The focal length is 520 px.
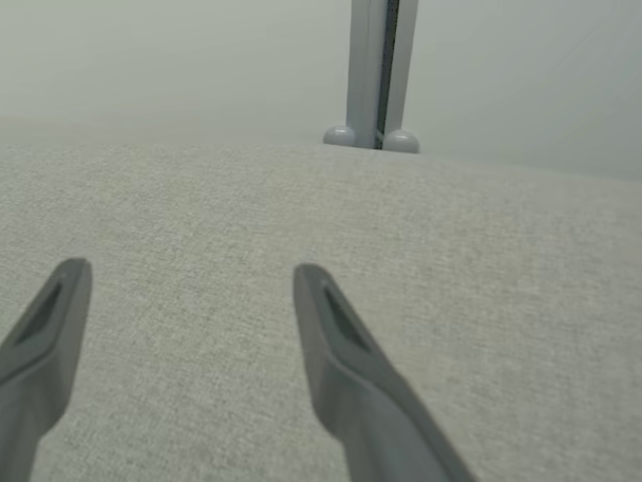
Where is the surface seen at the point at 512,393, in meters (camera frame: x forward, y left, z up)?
(0.197, -0.064, -0.053)

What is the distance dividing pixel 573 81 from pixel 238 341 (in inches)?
19.34

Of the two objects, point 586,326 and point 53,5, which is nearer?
point 586,326

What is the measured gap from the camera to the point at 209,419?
6.99 inches

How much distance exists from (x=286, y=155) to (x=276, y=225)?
98mm

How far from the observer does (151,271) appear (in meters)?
0.240

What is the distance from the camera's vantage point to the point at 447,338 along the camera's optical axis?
0.707 ft

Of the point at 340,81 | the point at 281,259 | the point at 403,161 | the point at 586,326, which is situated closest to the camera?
the point at 586,326

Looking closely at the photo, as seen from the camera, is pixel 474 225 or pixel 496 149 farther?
pixel 496 149

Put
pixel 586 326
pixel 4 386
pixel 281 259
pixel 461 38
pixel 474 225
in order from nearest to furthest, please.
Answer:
pixel 4 386 → pixel 586 326 → pixel 281 259 → pixel 474 225 → pixel 461 38

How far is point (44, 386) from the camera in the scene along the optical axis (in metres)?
0.073

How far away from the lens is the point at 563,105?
581 millimetres

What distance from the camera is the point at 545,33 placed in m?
0.547

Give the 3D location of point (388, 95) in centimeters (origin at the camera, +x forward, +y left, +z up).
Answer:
(63.6, -7.3, 16.9)

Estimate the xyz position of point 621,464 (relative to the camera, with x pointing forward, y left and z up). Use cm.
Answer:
(17.8, -9.0, -6.8)

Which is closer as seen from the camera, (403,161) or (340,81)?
(403,161)

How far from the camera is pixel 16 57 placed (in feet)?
2.288

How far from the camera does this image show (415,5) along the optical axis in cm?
55.9

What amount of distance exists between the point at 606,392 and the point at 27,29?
0.776m

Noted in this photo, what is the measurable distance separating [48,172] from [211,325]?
20.2 centimetres

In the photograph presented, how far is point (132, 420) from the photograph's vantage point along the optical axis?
17.5 centimetres

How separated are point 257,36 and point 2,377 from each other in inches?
23.53

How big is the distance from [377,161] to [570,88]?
1.017 feet
